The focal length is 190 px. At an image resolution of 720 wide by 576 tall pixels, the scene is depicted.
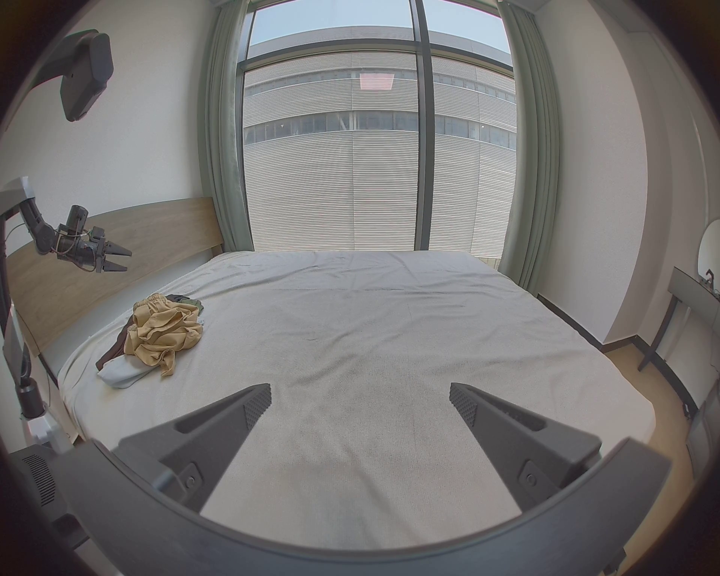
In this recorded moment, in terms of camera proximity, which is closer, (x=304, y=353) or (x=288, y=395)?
(x=288, y=395)

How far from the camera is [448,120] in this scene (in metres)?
1.04

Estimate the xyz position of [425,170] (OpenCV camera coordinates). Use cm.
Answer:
(45.1, -81.7, 117.9)

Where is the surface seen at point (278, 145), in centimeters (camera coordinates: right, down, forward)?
(-63.3, -110.8, 122.4)

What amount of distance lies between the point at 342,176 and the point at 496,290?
4.117ft

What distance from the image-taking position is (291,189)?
4.467 feet

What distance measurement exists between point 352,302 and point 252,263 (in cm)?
82.8

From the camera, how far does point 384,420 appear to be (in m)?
0.30

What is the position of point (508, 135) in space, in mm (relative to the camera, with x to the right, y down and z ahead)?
(1146, -1178, 1010)

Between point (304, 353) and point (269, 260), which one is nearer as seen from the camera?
point (304, 353)

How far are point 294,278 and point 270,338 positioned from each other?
443mm

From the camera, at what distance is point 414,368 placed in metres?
0.40

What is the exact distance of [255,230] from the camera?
1.48 metres

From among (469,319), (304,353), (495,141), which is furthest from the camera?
(495,141)

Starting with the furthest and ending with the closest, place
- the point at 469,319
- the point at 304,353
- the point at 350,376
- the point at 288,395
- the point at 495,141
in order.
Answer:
the point at 495,141 > the point at 469,319 > the point at 304,353 > the point at 350,376 > the point at 288,395

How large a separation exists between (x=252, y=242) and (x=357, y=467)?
162.9 cm

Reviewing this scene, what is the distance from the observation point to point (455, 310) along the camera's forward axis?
0.62 meters

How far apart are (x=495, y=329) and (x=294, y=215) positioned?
4.889ft

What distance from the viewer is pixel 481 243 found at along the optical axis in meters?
1.39

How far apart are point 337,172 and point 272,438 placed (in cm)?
153.6

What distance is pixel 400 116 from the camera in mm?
1124

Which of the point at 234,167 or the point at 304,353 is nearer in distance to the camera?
the point at 304,353

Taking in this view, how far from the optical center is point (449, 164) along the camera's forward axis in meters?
1.17
